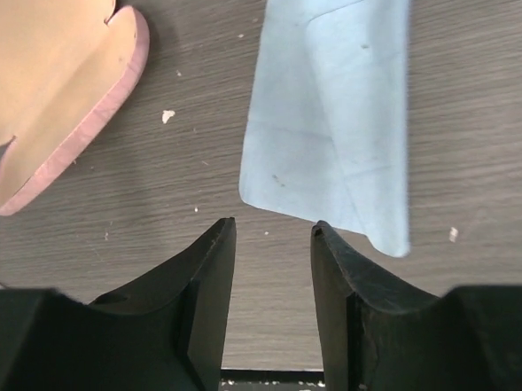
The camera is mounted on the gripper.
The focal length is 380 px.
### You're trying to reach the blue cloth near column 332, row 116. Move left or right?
right

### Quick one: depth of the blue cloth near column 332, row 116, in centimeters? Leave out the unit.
21.4

